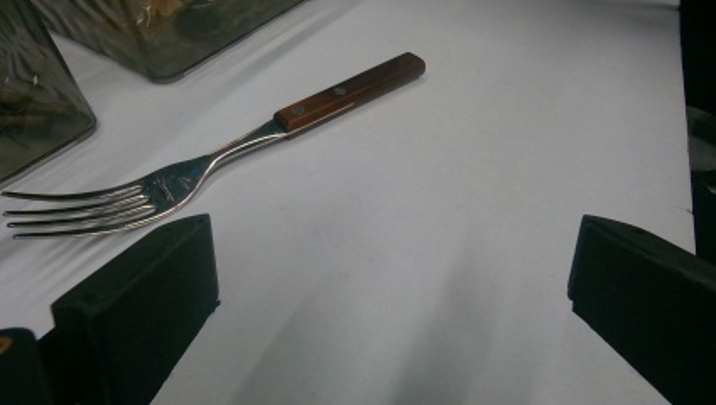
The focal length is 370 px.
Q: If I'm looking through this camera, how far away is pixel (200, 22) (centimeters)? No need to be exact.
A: 19 centimeters
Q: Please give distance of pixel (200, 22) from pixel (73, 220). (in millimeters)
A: 117 millimeters
